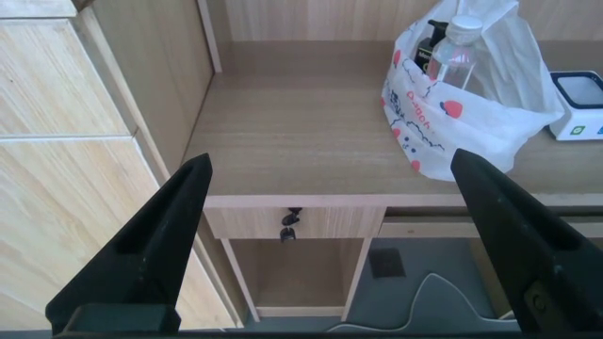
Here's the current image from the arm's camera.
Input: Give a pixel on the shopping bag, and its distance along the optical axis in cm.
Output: <470, 122>, 39.8 centimetres
